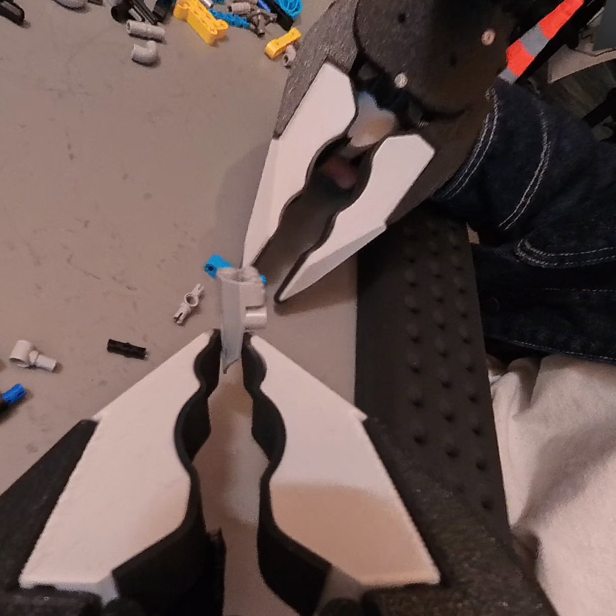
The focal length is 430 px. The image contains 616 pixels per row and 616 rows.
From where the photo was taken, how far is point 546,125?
347 millimetres

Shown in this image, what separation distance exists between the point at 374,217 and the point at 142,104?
15.2cm

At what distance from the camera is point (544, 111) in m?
0.35

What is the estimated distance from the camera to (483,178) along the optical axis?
1.121 ft

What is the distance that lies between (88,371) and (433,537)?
14.3 centimetres

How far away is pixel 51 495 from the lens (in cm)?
6.5

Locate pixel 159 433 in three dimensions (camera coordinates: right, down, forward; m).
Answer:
(-0.032, 0.027, 0.083)

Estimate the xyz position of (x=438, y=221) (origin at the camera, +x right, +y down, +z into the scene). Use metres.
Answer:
(0.092, -0.059, 0.355)

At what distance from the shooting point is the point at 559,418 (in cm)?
33.6

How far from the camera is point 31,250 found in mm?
171

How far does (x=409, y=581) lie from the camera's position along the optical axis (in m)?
0.06

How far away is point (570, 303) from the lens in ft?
1.09

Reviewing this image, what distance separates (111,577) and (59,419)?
4.38 inches

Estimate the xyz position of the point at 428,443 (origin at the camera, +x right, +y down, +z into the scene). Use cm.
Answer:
(6.0, 7.3, 22.7)

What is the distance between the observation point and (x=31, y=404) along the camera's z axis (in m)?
0.14
